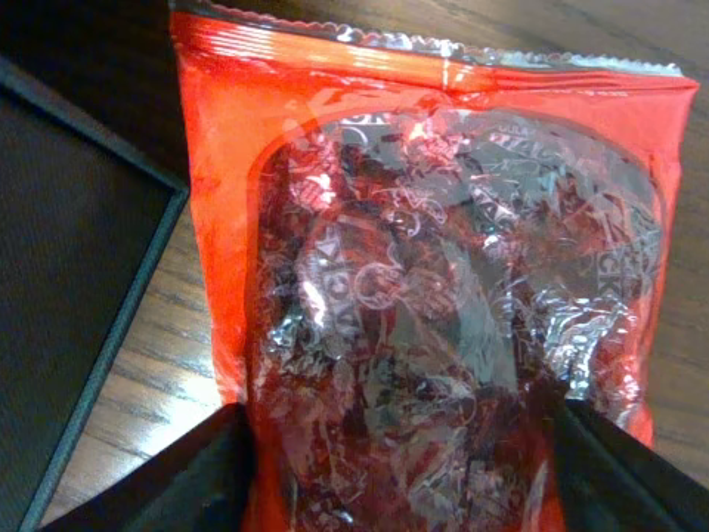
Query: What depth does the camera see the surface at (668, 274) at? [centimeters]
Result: The surface at (668, 274) sits about 11 cm away.
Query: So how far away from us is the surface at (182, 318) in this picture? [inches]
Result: Looks like 5 in.
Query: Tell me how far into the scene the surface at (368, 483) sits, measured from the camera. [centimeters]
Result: Looks like 8 cm.
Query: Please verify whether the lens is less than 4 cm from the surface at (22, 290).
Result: no
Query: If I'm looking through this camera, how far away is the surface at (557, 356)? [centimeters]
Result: Estimated at 8 cm.
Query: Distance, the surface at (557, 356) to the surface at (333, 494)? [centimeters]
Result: Roughly 5 cm in a straight line.
